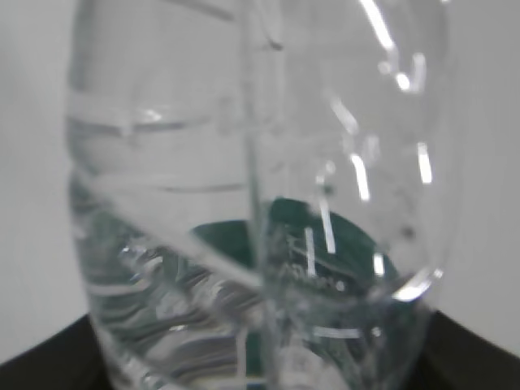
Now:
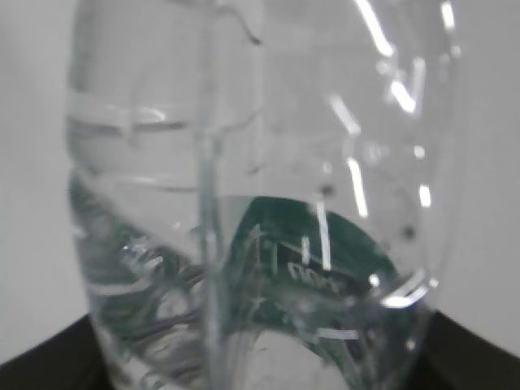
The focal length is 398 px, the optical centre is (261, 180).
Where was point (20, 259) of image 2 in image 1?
[45, 272]
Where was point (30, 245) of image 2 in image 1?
[54, 258]
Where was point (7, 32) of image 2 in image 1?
[17, 52]
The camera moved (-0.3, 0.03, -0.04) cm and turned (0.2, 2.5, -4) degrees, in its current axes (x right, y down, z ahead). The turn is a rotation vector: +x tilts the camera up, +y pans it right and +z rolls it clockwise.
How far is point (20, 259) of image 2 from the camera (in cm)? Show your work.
In image 1: (45, 272)
Lens distortion: small
With the camera's turn undone = (45, 272) rotated by (-0.2, -2.5, 4) degrees = (16, 260)
Shift in x = 16 - 20 = -4 px, too small to triangulate
Depth by eye ≈ 31.8 cm
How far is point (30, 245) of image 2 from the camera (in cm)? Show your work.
In image 1: (54, 258)
Lens distortion: small
With the camera's turn undone = (54, 258) rotated by (-0.2, -2.5, 4) degrees = (26, 246)
Shift in x = 26 - 30 = -4 px, too small to triangulate
Depth by eye ≈ 31.9 cm
